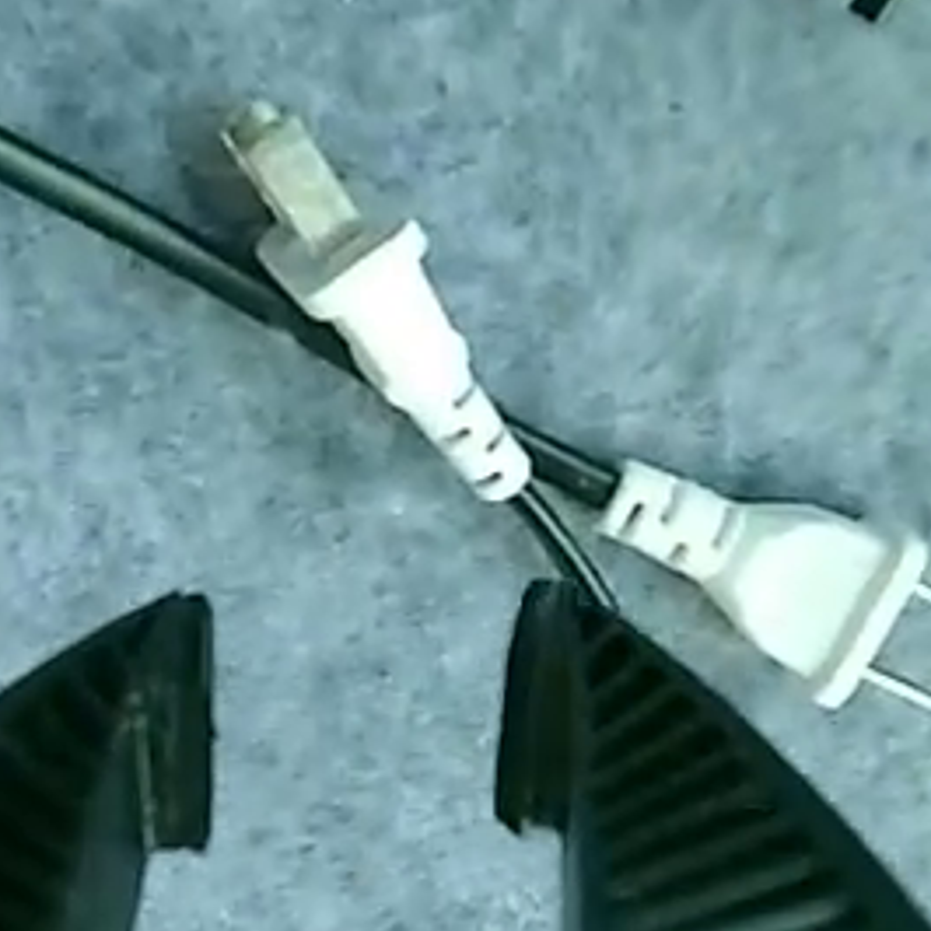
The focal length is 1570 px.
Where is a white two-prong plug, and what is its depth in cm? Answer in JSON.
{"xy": [813, 586], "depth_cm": 20.2}
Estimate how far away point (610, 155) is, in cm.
18.7
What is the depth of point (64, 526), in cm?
19.4
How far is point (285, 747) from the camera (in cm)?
21.2
